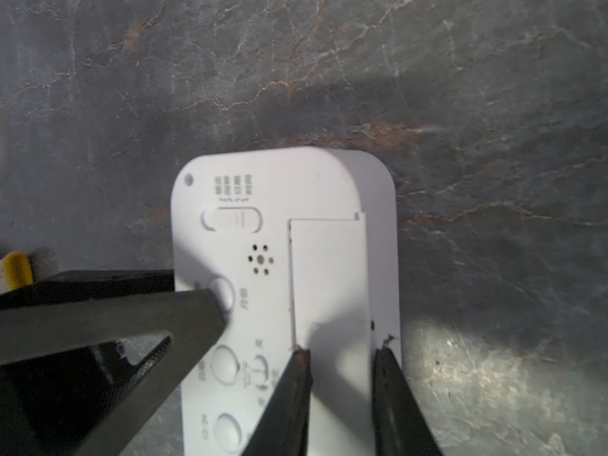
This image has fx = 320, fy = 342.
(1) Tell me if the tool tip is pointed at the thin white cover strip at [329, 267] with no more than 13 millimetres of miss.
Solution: No
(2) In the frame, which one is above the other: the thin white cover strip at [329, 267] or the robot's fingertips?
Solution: The thin white cover strip at [329, 267]
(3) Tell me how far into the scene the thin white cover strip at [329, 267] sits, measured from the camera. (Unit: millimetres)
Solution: 91 millimetres
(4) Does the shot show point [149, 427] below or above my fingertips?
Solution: Below
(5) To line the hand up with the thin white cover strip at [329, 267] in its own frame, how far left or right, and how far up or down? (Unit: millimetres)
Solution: 3 millimetres left and 29 millimetres up
